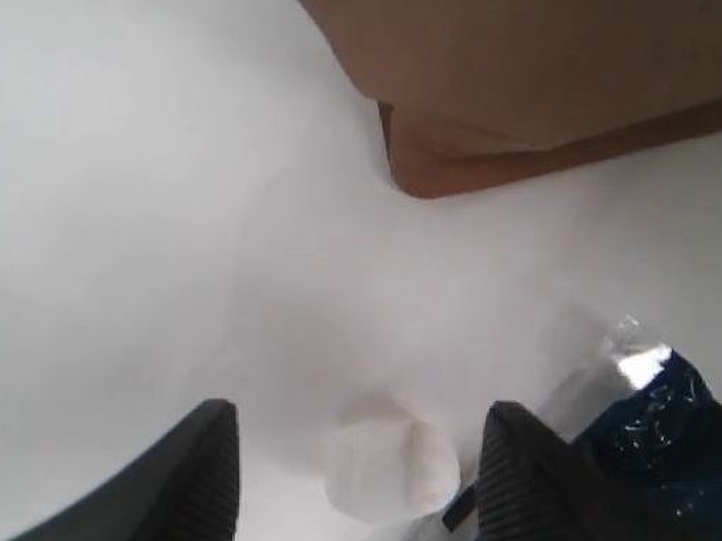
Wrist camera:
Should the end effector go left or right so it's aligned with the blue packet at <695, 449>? Right.
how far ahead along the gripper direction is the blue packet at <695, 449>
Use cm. Approximately 1.2 cm.
